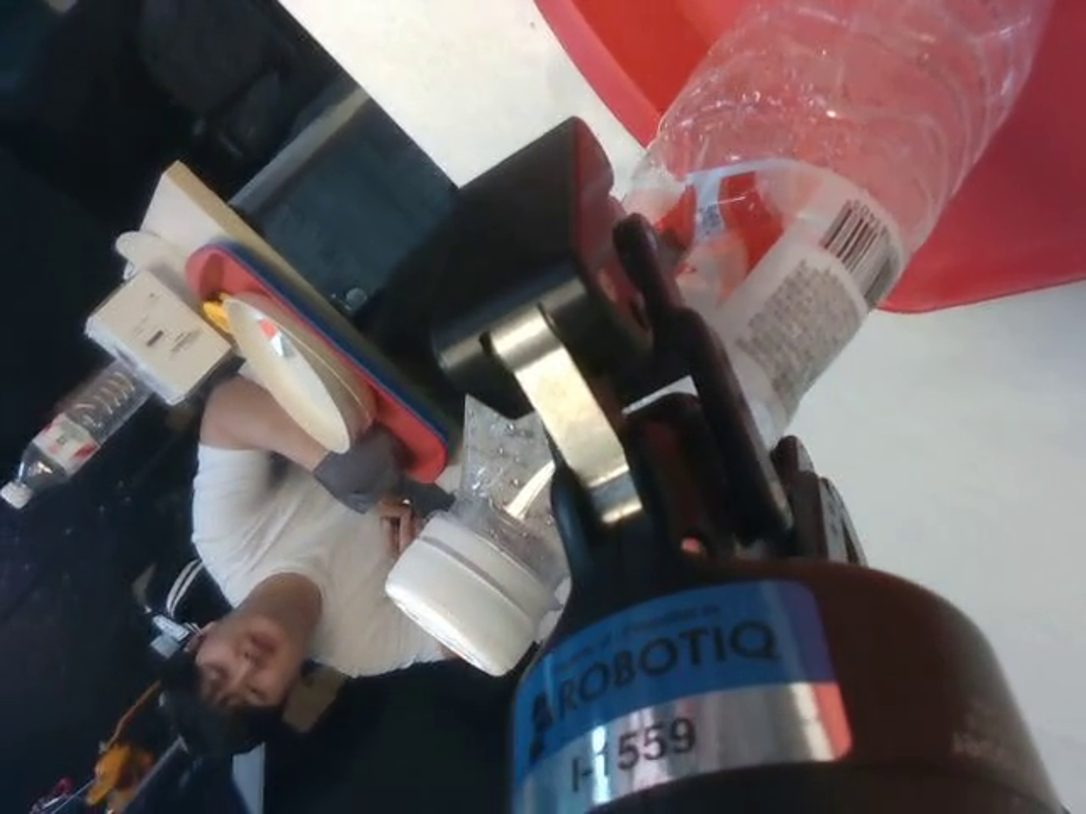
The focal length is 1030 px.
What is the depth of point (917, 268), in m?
0.402
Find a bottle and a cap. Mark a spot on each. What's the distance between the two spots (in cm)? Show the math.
Bottle: at (99, 407), depth ≈ 132.5 cm
Cap: at (17, 492), depth ≈ 130.5 cm
Gap in the image plane ≈ 14.2 cm
Depth gap = 132.5 - 130.5 = 2.0 cm
Straight-line distance = √(gap in the image plane² + depth gap²) = √(14.2² + 2.0²) = 14.3 cm
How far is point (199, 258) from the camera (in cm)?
119.1
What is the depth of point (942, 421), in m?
0.475
